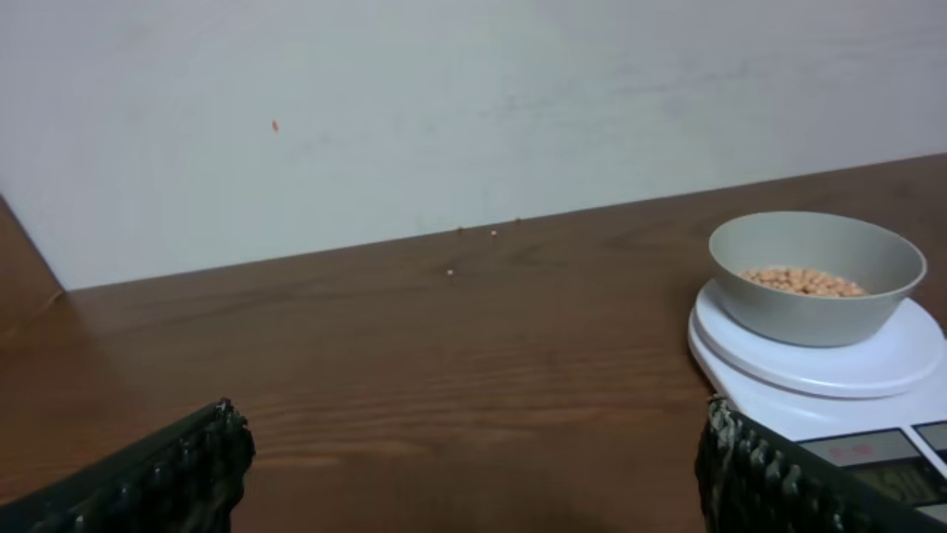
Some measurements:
Input: Measure the sideways offset of the scale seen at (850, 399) from the jaws. Tell me briefly.
Output: Maybe 8.6 inches right.
Input: How far ahead of the fingertips, along the gripper's axis, is the scale? Tell me briefly.
Output: Approximately 5.7 inches.
Input: How far the fingers are from the bowl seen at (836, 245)? Tell me briefly.
Output: That's about 14.4 inches.
